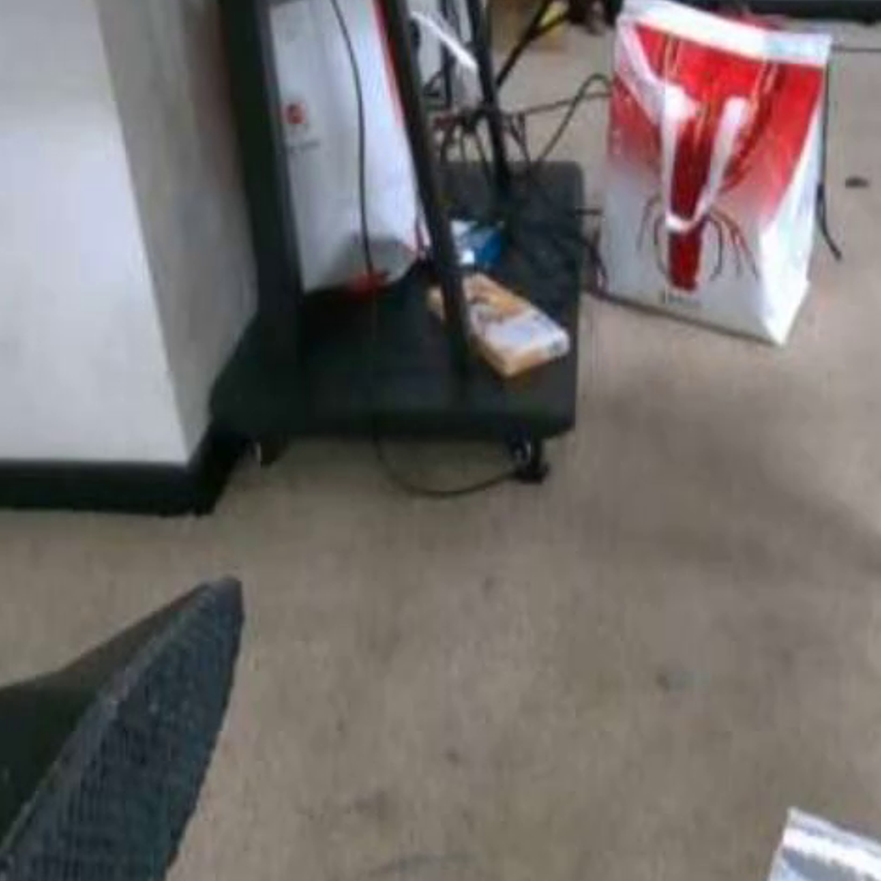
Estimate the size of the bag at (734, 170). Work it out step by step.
True size ~ 28.4 cm
Edges: (607, 158), (818, 179)
Apparent size = sqrt((818 - 607)**2 + (179 - 158)**2) = 212 px
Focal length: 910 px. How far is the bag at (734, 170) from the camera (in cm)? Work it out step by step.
Depth = focal length * true size / apparent size = 910 * 28.4 / 212 = 121.9 cm
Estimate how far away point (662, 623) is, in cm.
88.5
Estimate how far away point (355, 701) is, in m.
0.816
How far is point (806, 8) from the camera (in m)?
2.600
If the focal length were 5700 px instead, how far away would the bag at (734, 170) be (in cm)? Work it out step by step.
Depth = focal length * true size / apparent size = 5700 * 28.4 / 212 = 763.6 cm
